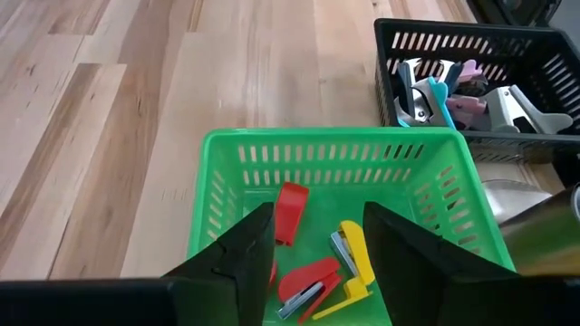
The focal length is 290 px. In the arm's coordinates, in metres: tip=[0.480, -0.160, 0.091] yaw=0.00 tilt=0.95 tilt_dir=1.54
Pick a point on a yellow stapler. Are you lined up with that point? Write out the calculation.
Yellow stapler: at (355, 263)
Spot straight below the gripper: (310, 266)
Offset right in the image: about 0.027 m
Offset up in the image: about 0.002 m
Image right, in the arm's axes = (cos(yaw), sin(yaw)) = (cos(0.00), sin(0.00)) = (1.000, 0.000)
Image up, in the arm's axes = (-sin(yaw), cos(yaw)) = (0.000, 1.000)
Move = offset right * image right + offset up * image up = 0.027 * (1.000, 0.000) + 0.002 * (0.000, 1.000) = (0.027, 0.002) m
New position = tip + move = (0.480, -0.160) + (0.027, 0.002) = (0.507, -0.158) m
Length of the move = sqrt(0.027^2 + 0.002^2) = 0.027 m
Lined up (within 0.02 m)? 0.027 >= 0.02, so no
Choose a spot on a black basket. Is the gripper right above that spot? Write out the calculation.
Black basket: at (471, 81)
Spot straight below the gripper: (310, 266)
Offset right in the image: about 0.142 m
Offset up in the image: about 0.153 m
Image right, in the arm's axes = (cos(yaw), sin(yaw)) = (cos(0.00), sin(0.00)) = (1.000, 0.000)
Image up, in the arm's axes = (-sin(yaw), cos(yaw)) = (0.000, 1.000)
Move = offset right * image right + offset up * image up = 0.142 * (1.000, 0.000) + 0.153 * (0.000, 1.000) = (0.142, 0.153) m
New position = tip + move = (0.480, -0.160) + (0.142, 0.153) = (0.622, -0.007) m
Length of the move = sqrt(0.142^2 + 0.153^2) = 0.209 m
Lined up (within 0.02 m)? 0.209 >= 0.02, so no
